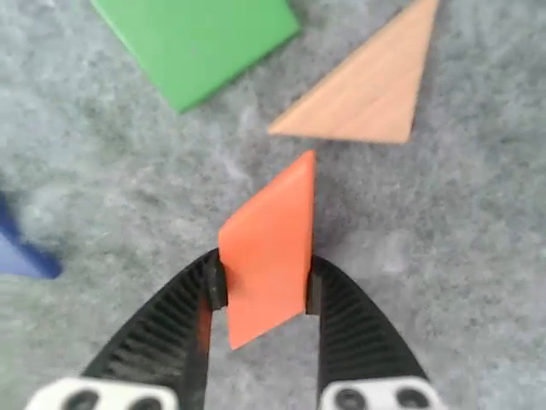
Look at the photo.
The spot at (x=425, y=18) sits 93 millimeters from the camera.
Of the green square located at (x=198, y=39) and the spot at (x=420, y=230), the one with the larger depth is the spot at (x=420, y=230).
Comparing the wooden-coloured triangle located at (x=368, y=92) and the spot at (x=482, y=260), the smaller distance from the camera belongs to the wooden-coloured triangle located at (x=368, y=92).
Seen from the camera, the spot at (x=48, y=277) lies at a depth of 129 millimeters.
